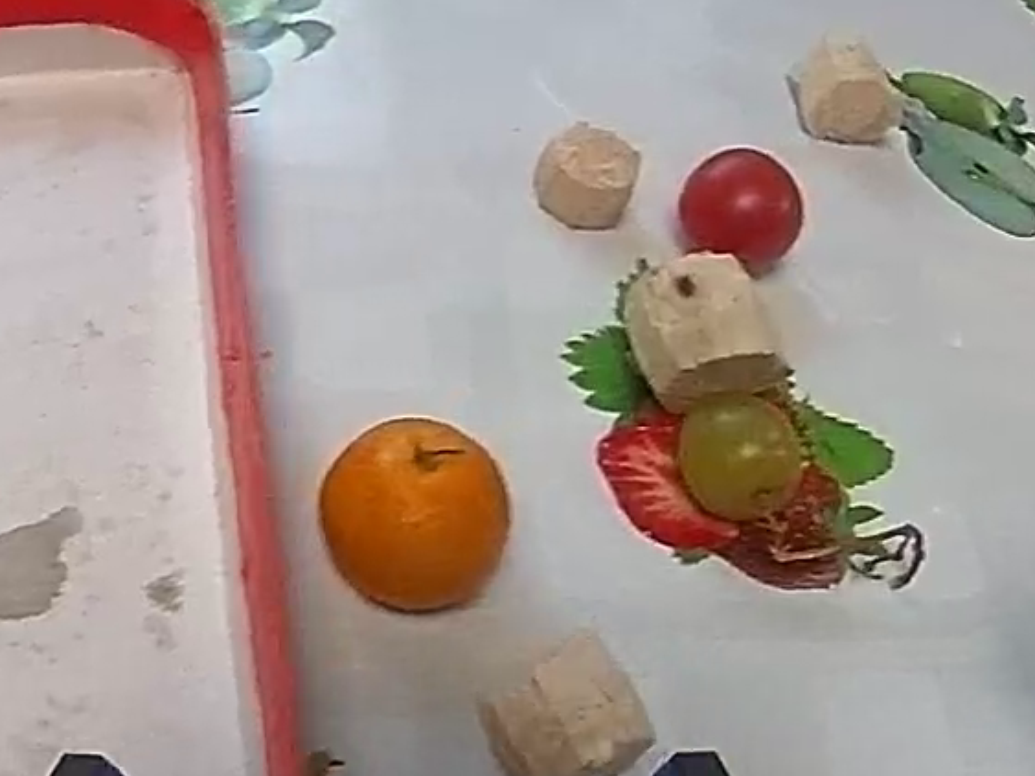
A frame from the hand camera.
Operator: Thinking about their actual sizes, which is smaller, the orange at pixel x=418, y=513 or the green fruit at pixel x=743, y=455?
[A] the orange
[B] the green fruit
Robot: [B]
Operator: The green fruit at pixel x=743, y=455 stays where it is. Does the orange at pixel x=418, y=513 need to be moved left or right to reach it?
[A] right
[B] left
Robot: [A]
